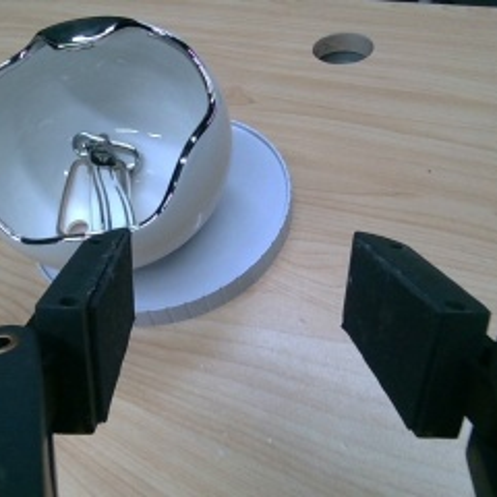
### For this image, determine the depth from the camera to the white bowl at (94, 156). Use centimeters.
26.9 centimeters

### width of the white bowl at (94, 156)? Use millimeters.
123 millimeters

